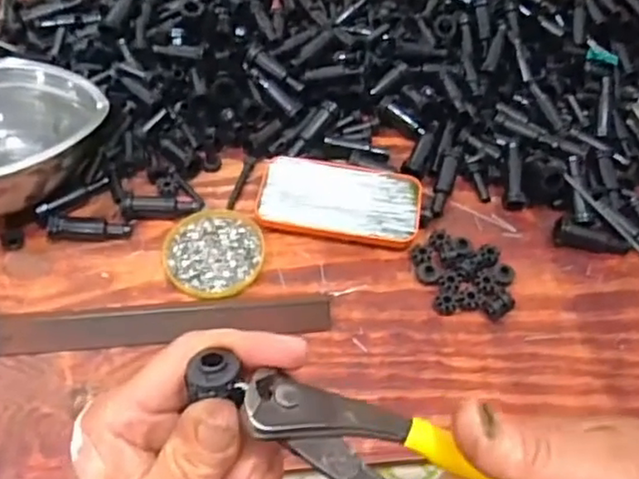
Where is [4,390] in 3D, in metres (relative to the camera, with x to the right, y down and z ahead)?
(-0.230, 0.109, 0.484)

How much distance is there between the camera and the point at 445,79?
659mm

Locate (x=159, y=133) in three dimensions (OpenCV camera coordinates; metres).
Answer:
(-0.154, -0.104, 0.619)

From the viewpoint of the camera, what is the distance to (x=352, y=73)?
2.075 feet

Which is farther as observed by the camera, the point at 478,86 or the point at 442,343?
the point at 478,86

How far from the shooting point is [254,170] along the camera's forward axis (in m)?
0.61

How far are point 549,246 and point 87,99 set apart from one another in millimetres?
435

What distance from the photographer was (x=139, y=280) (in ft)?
1.76

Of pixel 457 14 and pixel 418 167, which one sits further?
pixel 457 14

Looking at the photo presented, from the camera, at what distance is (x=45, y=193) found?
554 millimetres

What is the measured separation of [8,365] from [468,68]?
52.0cm

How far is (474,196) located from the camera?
1.987 feet

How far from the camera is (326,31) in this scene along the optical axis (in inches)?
26.70

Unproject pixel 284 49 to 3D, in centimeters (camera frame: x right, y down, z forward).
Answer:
(-3.6, -20.3, 66.8)

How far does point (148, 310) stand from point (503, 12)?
1.701ft

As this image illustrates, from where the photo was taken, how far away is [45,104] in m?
0.56

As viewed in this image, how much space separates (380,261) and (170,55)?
0.30m

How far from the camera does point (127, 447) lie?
24.5 cm

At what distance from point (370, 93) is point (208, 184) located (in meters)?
0.19

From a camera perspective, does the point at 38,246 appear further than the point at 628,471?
Yes

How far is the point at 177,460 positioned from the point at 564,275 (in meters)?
0.42

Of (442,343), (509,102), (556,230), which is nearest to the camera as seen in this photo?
(442,343)

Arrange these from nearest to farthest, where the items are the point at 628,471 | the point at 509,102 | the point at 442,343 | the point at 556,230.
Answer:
the point at 628,471 < the point at 442,343 < the point at 556,230 < the point at 509,102
